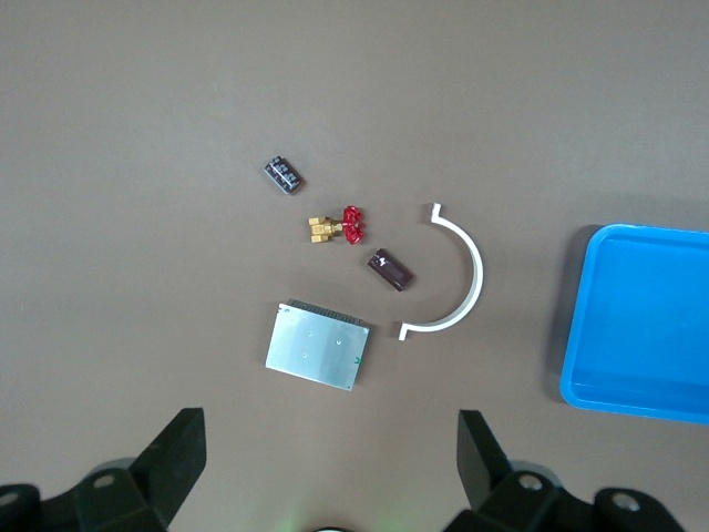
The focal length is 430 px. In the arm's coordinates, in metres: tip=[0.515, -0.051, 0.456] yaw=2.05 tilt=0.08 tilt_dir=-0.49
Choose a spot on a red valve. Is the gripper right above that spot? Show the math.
Red valve: pixel (352, 226)
Where the gripper would land: (372, 271)
Gap right in the picture ≈ -0.023 m
Gap up in the picture ≈ 0.066 m
Picture right, in the arm's axes = (cos(yaw), sin(yaw)) = (cos(2.05), sin(2.05)) = (-0.461, 0.887)
Picture up, in the arm's axes = (-sin(yaw), cos(yaw)) = (-0.887, -0.461)
Move = gap right · picture right + gap up · picture up = -0.023 · (-0.461, 0.887) + 0.066 · (-0.887, -0.461) = (-0.048, -0.051) m
Goal = tip + move = (0.515, -0.051) + (-0.048, -0.051) = (0.467, -0.102) m
Distance to move = √((-0.048)² + (-0.051)²) = 0.070 m
Lined up (within 0.02 m)? 0.070 ≥ 0.02, so no
